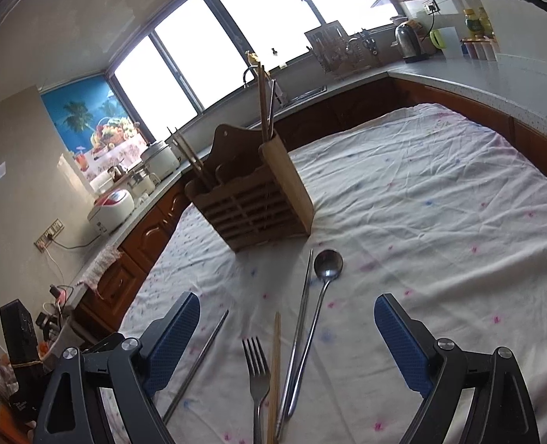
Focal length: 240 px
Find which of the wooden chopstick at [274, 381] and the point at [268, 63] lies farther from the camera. the point at [268, 63]
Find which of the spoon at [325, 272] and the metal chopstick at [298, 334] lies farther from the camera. the spoon
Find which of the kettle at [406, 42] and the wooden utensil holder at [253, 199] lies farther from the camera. the kettle
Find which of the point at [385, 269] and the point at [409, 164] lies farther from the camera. the point at [409, 164]
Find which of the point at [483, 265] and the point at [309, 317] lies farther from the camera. the point at [309, 317]
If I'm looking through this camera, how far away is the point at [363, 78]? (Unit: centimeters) The point at [363, 78] sits about 105.0 cm away.
